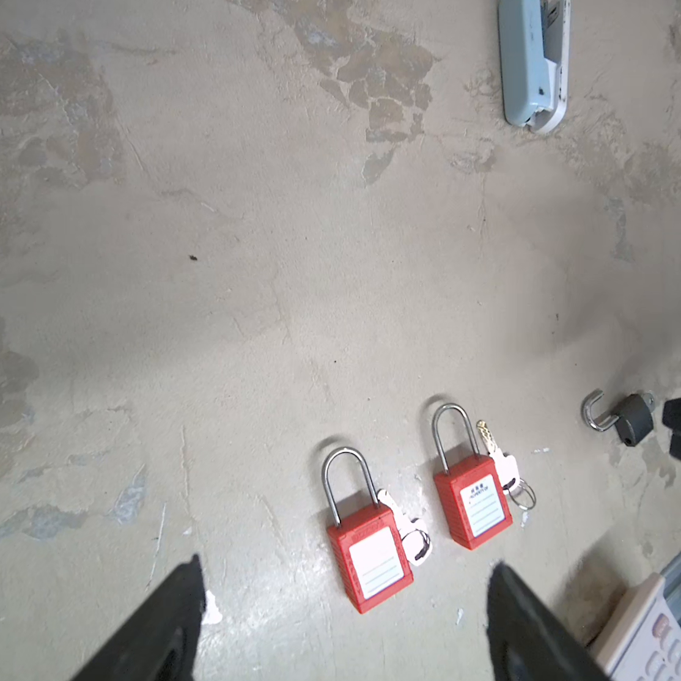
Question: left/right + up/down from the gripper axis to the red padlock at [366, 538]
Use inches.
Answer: 0.6 in right and 4.3 in down

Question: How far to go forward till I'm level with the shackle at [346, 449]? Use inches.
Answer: 5.5 in

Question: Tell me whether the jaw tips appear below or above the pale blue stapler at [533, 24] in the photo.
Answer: below

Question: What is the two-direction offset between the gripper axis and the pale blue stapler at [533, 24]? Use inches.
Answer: 5.8 in right and 6.2 in up

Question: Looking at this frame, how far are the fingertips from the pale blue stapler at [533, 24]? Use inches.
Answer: 15.2 in

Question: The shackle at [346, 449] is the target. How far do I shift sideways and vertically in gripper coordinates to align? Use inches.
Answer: 0.1 in right and 2.9 in down

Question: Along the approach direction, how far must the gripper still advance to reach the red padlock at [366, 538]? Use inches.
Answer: 4.3 in

